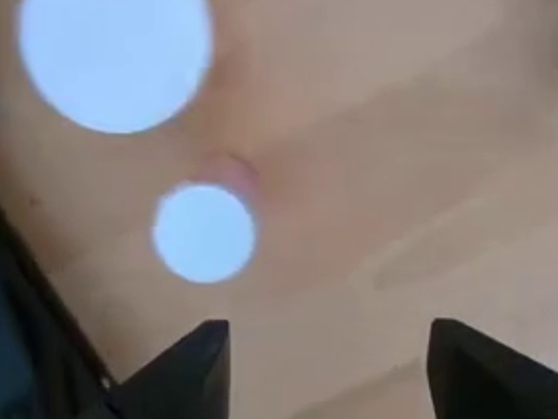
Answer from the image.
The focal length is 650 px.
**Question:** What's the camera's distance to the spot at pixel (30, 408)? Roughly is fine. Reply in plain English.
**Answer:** It's roughly 19 cm from the lens.

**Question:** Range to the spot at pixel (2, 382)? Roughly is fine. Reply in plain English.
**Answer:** I'd estimate 20 cm.

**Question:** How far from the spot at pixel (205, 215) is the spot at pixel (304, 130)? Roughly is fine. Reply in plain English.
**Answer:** Estimated: 7 cm.

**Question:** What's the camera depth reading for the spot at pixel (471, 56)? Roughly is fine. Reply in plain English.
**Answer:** Around 21 cm.

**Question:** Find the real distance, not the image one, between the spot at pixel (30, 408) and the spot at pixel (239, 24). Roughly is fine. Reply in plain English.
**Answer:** Estimated: 14 cm.

